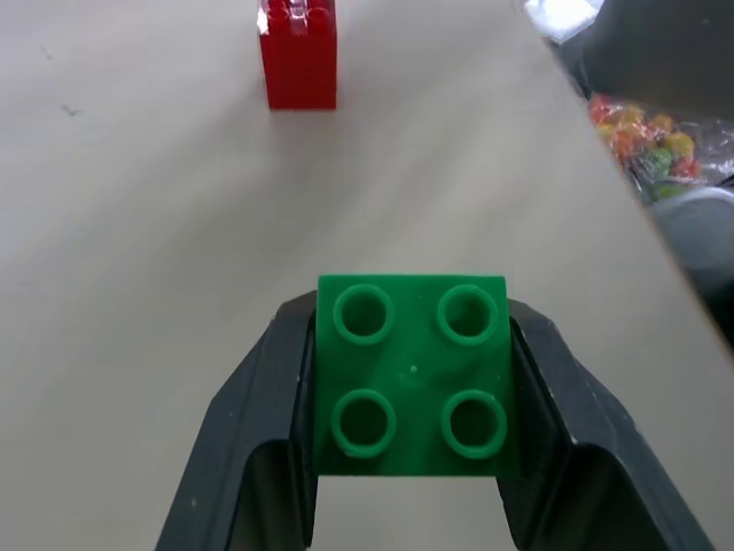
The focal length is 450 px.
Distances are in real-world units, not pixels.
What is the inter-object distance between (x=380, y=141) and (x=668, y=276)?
122mm

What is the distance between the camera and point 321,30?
7.09 inches

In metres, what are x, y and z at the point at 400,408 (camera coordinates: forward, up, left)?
(0.071, -0.021, -0.005)

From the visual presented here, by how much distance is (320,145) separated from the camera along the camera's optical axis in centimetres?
19.2

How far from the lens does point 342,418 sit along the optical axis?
2.80 inches

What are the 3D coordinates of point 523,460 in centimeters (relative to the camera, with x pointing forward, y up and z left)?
(7.0, -2.9, -2.5)

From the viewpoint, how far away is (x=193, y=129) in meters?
0.195

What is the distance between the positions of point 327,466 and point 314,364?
0.053 ft

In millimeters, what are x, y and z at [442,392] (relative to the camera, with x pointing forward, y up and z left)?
(72, -18, -12)

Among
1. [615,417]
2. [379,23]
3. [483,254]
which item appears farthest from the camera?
[379,23]

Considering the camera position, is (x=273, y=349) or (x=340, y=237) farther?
(x=340, y=237)

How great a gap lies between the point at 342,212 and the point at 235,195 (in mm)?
43

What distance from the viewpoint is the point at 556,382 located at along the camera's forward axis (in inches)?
2.60

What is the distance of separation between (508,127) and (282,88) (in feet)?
0.330

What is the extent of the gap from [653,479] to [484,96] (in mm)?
188

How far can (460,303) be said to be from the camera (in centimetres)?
7.6

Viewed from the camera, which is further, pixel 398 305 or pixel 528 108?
pixel 528 108

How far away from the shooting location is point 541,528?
0.219ft

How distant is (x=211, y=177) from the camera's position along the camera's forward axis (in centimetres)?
18.2

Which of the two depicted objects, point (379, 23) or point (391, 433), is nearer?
point (391, 433)

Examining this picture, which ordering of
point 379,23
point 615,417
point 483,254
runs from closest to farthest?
1. point 615,417
2. point 483,254
3. point 379,23

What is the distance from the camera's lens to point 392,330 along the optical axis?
0.245 feet

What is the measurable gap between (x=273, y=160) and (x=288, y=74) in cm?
3.9
